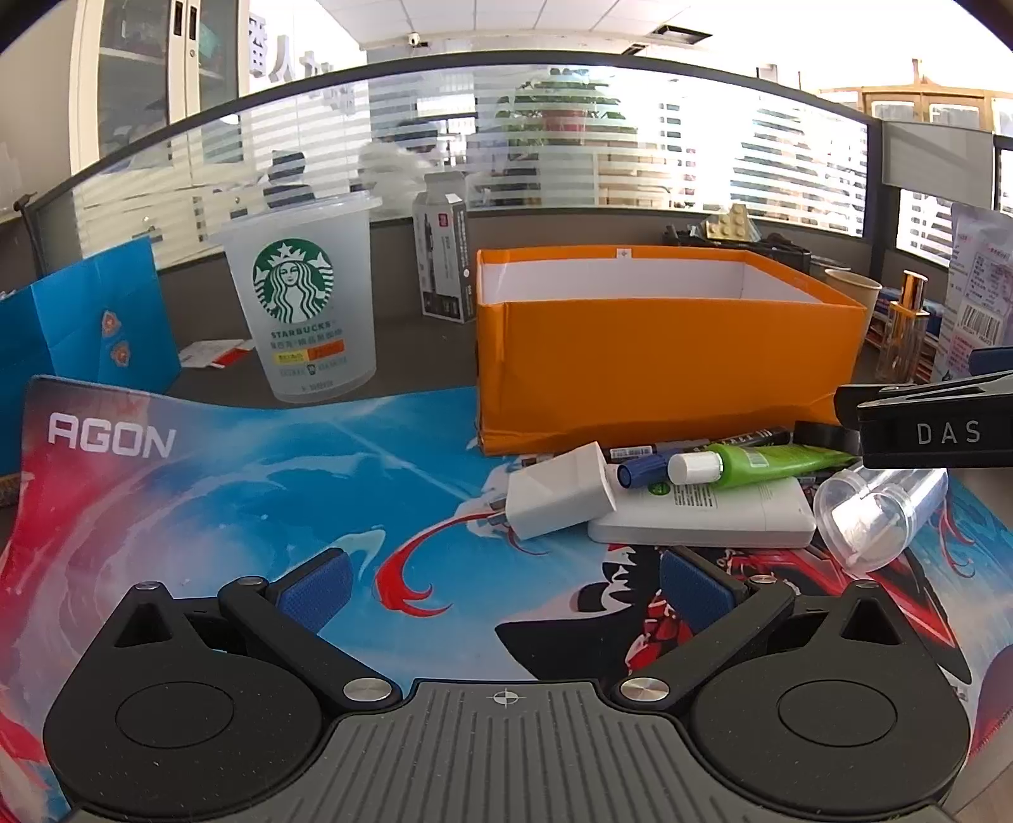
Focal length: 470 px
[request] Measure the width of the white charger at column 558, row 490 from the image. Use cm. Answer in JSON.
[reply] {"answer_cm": 5.5}
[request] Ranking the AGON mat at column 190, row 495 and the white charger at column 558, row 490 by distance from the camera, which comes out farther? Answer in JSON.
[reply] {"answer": "AGON mat"}
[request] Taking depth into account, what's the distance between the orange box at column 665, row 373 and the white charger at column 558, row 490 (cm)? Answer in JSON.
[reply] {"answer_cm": 11.1}
